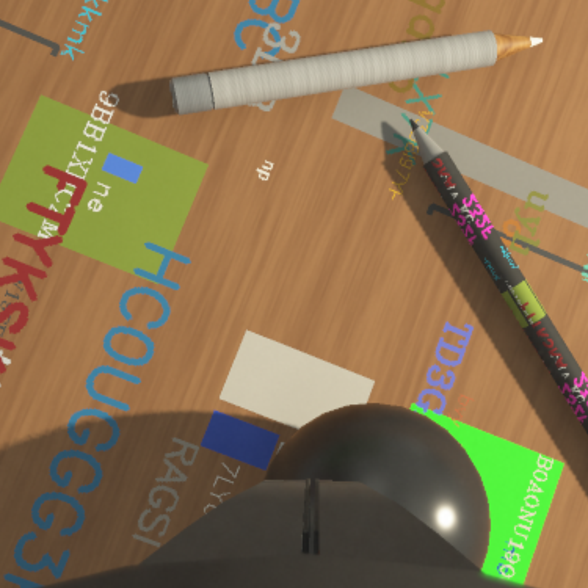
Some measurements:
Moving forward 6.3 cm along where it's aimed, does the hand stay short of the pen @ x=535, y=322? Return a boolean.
true
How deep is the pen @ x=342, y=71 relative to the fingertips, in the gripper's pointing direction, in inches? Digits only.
3.3
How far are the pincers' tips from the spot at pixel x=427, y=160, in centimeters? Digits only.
11.9
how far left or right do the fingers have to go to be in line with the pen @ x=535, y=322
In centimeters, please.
6.3 to the right
